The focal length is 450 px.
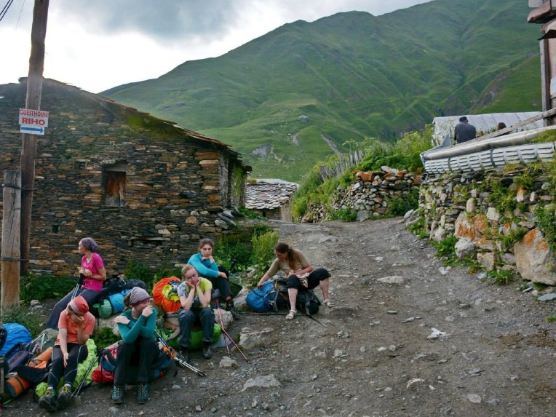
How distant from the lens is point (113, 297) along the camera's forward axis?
6.56 m

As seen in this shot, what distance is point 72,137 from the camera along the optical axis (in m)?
10.8

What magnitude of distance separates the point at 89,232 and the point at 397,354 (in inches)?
317

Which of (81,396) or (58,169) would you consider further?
(58,169)

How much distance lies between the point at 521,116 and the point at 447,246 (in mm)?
11740

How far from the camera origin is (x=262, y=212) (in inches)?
822

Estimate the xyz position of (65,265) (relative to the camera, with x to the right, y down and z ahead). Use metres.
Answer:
(-5.12, 1.38, 10.62)

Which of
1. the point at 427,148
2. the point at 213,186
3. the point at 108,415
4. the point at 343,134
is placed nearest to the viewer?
the point at 108,415

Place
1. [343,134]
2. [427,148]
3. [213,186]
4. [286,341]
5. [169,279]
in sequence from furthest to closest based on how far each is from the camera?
[343,134] → [427,148] → [213,186] → [169,279] → [286,341]

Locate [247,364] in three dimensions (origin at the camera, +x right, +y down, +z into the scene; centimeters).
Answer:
(-37, 193, 550)

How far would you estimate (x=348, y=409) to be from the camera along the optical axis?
433 cm

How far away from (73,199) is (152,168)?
81.1 inches

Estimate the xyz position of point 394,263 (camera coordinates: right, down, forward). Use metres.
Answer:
(2.33, 1.10, 8.98)

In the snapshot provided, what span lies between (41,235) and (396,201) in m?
10.3

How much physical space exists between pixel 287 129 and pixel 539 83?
1494 inches

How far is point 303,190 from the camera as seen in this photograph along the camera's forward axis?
21895 mm

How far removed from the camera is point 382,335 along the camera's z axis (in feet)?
19.4

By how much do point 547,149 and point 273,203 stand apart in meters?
15.7

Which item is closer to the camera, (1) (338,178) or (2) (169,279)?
(2) (169,279)

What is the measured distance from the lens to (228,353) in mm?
5791

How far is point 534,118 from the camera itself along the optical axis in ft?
29.2

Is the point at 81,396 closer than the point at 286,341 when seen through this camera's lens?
Yes

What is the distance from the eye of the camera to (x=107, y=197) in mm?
10856
